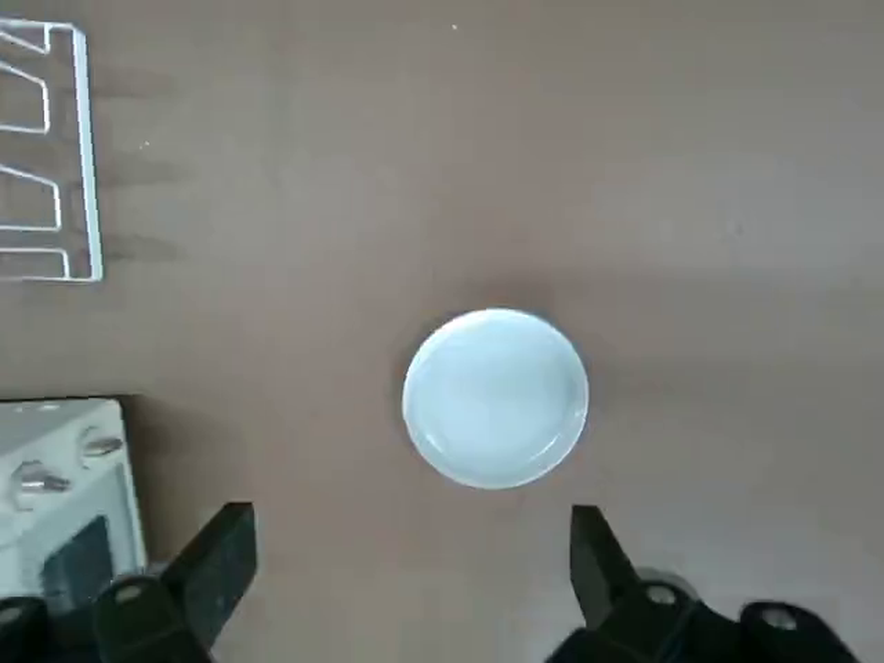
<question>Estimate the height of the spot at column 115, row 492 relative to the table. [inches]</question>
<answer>2.0 inches</answer>
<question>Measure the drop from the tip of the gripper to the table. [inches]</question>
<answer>15.2 inches</answer>
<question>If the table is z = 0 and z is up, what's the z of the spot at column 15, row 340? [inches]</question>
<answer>0.0 inches</answer>
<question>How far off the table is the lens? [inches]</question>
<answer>20.9 inches</answer>
